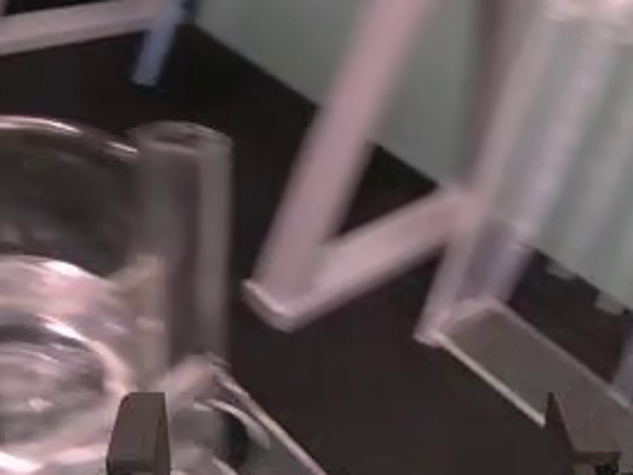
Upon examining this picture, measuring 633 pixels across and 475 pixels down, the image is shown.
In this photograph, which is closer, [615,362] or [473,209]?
[473,209]

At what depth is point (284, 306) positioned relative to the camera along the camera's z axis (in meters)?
0.43

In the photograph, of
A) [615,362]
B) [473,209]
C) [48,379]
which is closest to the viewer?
[48,379]

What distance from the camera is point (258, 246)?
505 mm

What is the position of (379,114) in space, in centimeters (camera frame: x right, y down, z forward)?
(2.7, -5.3, 39.8)

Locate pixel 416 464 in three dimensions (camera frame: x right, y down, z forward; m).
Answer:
(0.041, 0.091, 0.393)

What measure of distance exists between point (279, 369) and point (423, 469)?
75 mm

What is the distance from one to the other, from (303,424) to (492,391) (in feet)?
0.31

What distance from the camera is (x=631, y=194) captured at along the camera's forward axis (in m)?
0.82

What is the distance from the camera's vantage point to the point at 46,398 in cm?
27.8

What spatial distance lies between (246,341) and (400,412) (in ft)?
0.24

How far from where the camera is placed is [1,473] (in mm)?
290

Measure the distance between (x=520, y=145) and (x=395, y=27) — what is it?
7.4 cm

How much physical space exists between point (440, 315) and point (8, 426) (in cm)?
22.2

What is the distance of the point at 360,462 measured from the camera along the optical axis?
15.27 inches

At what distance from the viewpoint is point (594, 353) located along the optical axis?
0.47m

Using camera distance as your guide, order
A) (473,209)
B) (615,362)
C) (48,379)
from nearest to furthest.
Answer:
1. (48,379)
2. (473,209)
3. (615,362)

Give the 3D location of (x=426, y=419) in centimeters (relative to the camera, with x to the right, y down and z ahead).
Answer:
(4.7, 7.7, 41.3)

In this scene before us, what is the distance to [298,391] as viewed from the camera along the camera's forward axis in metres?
0.41

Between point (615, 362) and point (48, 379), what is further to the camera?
point (615, 362)

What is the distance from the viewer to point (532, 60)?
0.37m

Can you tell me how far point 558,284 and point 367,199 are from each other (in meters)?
0.12
